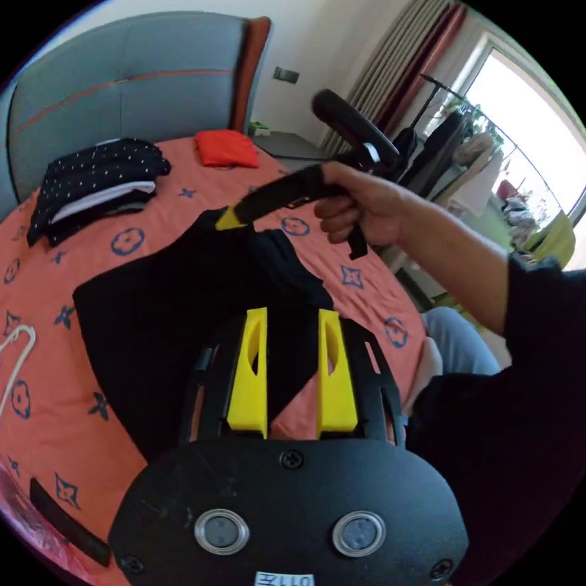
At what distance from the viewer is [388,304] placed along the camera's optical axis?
0.392 meters

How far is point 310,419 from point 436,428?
7.87 inches

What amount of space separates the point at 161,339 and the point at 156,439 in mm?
122

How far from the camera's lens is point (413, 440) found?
20.7 cm

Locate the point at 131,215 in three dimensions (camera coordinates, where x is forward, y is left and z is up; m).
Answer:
(0.302, 0.329, 0.167)

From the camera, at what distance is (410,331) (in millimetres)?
382

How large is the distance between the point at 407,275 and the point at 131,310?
155.0cm

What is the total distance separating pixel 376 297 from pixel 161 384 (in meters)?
0.398

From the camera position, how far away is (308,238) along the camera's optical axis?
0.416 metres

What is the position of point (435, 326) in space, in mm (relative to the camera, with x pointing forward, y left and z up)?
(411, -358, -76)

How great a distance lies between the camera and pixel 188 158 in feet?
1.518

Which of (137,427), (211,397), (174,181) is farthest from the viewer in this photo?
(174,181)

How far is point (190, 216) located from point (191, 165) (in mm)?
249

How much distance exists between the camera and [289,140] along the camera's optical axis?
93.1cm

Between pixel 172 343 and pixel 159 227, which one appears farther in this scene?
pixel 159 227

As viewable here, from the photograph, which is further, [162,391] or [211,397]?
[162,391]

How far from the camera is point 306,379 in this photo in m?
0.250

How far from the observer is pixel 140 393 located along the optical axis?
0.164 meters

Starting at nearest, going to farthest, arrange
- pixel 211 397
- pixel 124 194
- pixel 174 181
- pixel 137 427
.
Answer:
pixel 211 397, pixel 137 427, pixel 124 194, pixel 174 181

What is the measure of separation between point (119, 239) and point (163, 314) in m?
0.207

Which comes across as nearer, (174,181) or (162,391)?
(162,391)

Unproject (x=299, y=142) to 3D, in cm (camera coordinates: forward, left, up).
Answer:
(96.8, -4.9, 88.4)

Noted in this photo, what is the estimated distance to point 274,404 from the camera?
0.726 ft
